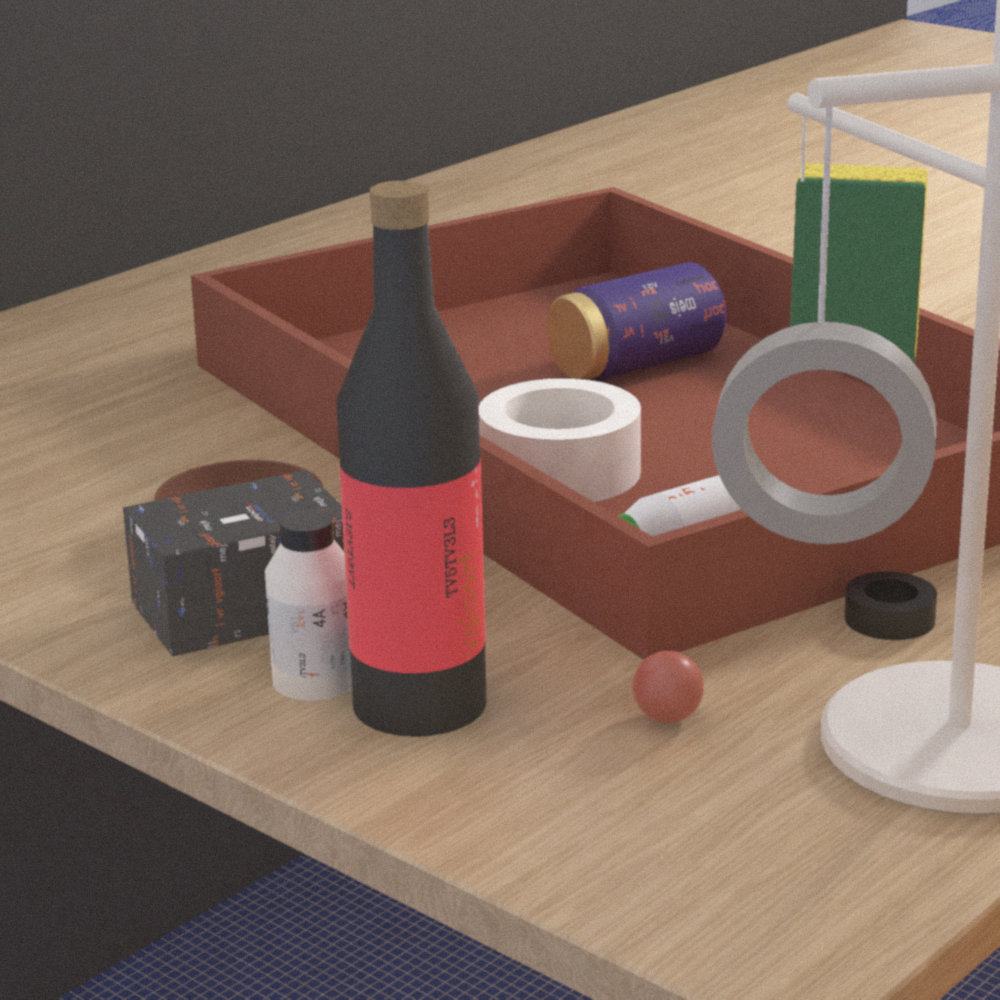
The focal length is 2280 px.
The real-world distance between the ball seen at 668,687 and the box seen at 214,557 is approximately 28 cm.
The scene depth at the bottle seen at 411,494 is 120 cm.
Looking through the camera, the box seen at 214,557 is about 134 cm away.
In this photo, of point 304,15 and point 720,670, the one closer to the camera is point 720,670.
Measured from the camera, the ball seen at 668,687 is 124 cm away.
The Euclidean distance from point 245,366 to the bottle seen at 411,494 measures 55 cm.
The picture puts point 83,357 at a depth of 182 cm.
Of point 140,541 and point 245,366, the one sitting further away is point 245,366.
